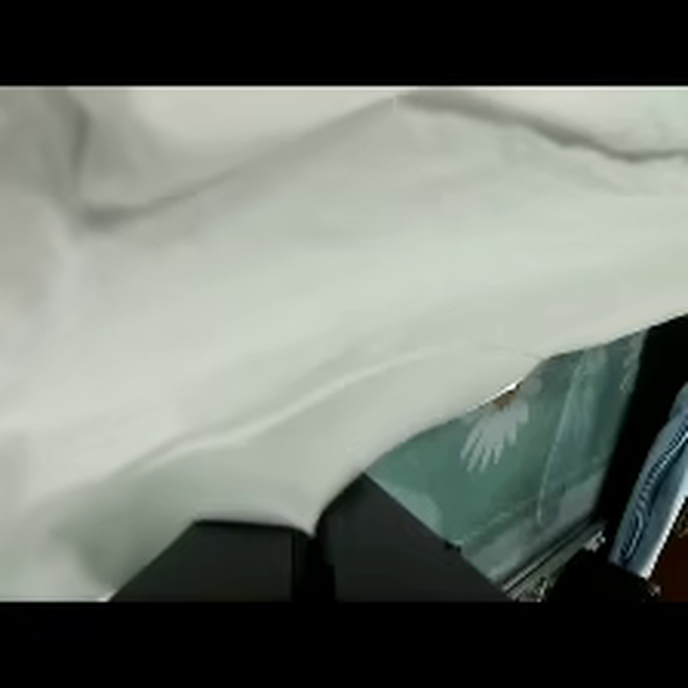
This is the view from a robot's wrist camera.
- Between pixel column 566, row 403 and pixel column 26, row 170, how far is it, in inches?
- Somewhere around 19.6 inches.
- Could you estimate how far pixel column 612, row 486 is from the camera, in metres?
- Pixel column 612, row 486 sits about 0.783 metres away.
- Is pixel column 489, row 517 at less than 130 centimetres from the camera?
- Yes.
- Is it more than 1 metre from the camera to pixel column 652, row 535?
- No.
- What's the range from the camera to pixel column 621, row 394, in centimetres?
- Close to 70.8 centimetres.
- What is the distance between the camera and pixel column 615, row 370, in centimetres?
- I'd estimate 66.7 centimetres.
